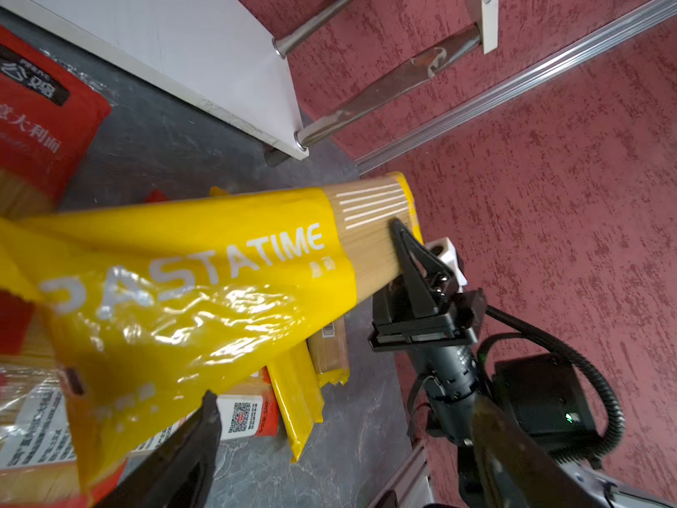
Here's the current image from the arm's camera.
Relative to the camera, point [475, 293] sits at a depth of 23.8 centimetres.
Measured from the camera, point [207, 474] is 8.7 centimetres away.
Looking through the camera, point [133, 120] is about 29.5 centimetres away.
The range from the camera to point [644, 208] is 55.2 centimetres.
